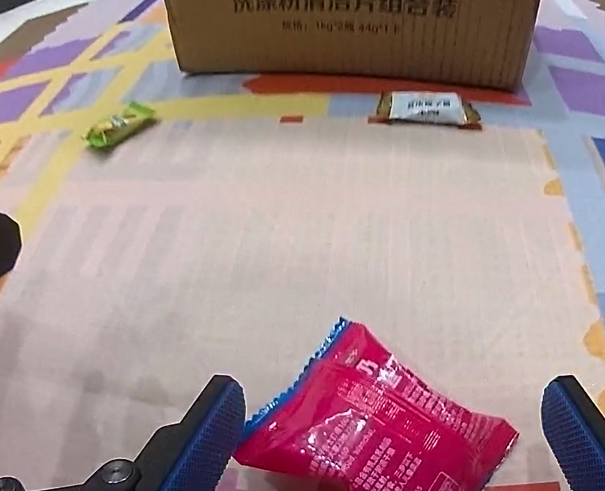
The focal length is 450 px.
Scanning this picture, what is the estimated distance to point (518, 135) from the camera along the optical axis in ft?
0.734

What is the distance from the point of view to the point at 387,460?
104mm

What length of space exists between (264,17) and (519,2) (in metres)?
0.151

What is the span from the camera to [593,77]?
10.35 inches

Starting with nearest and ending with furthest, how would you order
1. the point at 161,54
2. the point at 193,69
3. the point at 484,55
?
the point at 484,55 < the point at 193,69 < the point at 161,54

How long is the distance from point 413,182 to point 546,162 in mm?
76

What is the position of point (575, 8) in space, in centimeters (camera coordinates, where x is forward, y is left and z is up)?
(36.6, -27.9, 26.4)

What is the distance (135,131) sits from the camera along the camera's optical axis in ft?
0.876

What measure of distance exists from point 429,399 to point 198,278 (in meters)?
0.111

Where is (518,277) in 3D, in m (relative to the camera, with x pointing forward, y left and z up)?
(0.166, -0.087, -0.013)

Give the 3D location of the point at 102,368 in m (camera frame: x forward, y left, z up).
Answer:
(0.164, 0.083, -0.048)

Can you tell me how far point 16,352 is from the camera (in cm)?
17.3

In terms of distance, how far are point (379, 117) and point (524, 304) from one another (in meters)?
0.135

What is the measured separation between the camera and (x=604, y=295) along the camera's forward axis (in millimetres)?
153

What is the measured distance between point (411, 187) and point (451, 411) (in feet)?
0.393

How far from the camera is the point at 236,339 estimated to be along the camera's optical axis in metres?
0.165

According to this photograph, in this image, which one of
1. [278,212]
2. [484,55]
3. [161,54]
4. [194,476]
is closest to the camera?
[194,476]

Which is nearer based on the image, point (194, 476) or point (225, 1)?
point (194, 476)

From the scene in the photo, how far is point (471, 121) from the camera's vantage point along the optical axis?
22.5 centimetres

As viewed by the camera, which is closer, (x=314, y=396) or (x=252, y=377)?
(x=314, y=396)

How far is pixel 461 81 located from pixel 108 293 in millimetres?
232

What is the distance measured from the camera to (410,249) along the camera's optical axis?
0.182m

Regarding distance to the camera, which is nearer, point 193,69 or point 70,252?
point 70,252
